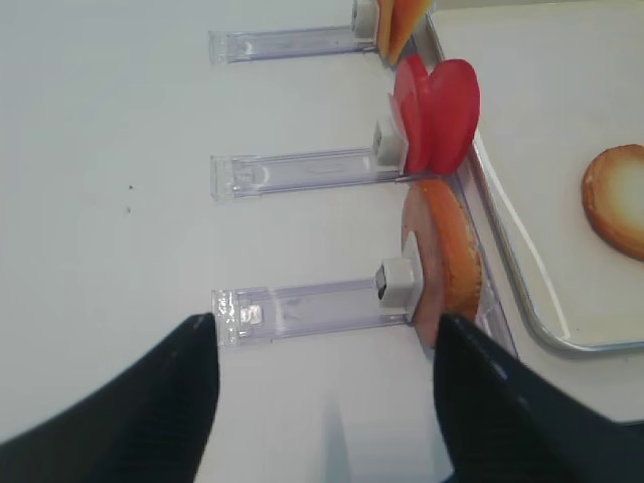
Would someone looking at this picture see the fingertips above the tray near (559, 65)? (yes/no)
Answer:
no
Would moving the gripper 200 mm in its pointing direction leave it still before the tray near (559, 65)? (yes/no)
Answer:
yes
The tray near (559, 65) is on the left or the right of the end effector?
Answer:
right
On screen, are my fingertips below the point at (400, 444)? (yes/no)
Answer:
no
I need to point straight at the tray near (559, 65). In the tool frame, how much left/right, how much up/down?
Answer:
216 mm right, 35 mm up
